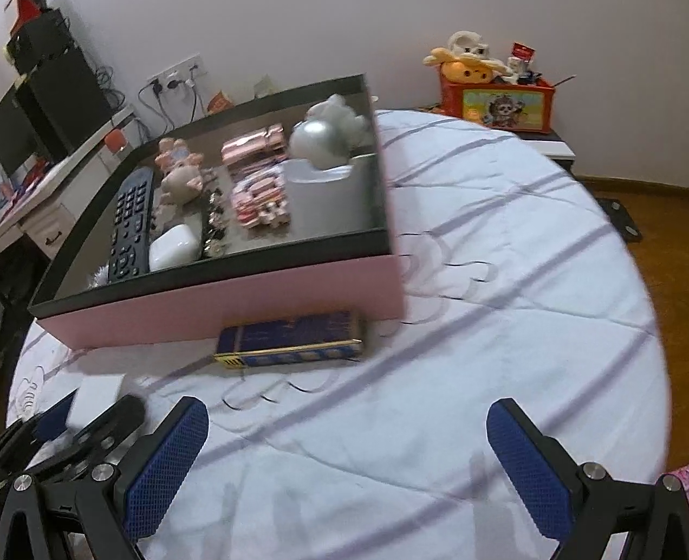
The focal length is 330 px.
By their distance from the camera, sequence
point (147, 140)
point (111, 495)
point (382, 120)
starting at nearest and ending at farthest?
point (111, 495), point (382, 120), point (147, 140)

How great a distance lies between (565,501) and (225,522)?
0.460 feet

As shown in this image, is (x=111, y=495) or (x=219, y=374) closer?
(x=111, y=495)

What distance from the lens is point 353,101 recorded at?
29.5 cm

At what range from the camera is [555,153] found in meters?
0.755

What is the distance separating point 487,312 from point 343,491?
11.1 centimetres

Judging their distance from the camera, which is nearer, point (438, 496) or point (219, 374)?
point (438, 496)

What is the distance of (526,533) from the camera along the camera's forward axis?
0.294 feet

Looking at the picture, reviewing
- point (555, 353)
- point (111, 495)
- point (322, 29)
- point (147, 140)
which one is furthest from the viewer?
point (147, 140)

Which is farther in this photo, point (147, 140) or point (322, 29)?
point (147, 140)

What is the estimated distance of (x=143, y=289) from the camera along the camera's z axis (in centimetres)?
15.7

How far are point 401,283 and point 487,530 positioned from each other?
0.115 metres

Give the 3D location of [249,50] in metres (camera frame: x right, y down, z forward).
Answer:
(-0.318, -0.784, 0.904)

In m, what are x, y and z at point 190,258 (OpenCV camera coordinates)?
(-0.111, -0.017, 0.224)

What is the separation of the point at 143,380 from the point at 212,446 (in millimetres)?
75

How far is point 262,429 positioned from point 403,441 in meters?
0.068

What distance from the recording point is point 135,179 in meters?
0.252

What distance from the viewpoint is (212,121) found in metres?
0.310

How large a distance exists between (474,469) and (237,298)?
135 millimetres

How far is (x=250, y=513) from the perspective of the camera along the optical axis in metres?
0.119

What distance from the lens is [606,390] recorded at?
0.116 metres

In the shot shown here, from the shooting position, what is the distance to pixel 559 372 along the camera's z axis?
13.0 centimetres

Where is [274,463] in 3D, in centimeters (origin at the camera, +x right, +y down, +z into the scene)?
(-3.3, 8.3, 13.5)
